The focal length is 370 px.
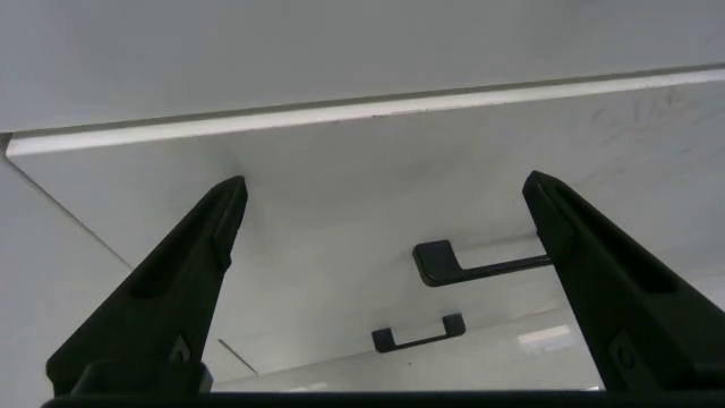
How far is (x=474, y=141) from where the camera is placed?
0.470 feet

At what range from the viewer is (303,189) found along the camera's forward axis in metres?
0.148

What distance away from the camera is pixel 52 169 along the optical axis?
0.371ft

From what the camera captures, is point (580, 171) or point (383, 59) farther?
point (580, 171)

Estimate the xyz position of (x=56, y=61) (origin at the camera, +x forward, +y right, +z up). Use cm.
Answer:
(9.1, -7.4, 3.7)

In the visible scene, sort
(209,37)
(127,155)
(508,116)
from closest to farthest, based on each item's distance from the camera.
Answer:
(209,37), (127,155), (508,116)

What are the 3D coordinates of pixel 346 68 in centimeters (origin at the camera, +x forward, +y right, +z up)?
(11.1, -0.5, 4.3)

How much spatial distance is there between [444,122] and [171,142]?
0.090m

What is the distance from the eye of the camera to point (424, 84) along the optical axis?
12.2 cm

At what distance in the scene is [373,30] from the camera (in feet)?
0.335

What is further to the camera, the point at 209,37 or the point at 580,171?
the point at 580,171

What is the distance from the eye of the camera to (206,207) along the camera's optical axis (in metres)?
0.108

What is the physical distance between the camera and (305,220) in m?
0.164

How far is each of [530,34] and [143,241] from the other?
160 millimetres

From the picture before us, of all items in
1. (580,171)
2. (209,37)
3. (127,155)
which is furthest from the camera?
(580,171)

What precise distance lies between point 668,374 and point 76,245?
0.185 meters

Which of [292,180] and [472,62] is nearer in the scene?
[472,62]

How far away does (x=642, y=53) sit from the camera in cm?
13.1

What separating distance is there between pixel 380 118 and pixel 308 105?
2.4 cm

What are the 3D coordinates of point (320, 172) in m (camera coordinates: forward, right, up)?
(0.141, -0.016, 0.015)

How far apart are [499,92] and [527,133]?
2.4cm

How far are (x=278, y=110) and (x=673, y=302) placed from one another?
112mm

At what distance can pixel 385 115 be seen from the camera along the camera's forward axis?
0.124 m
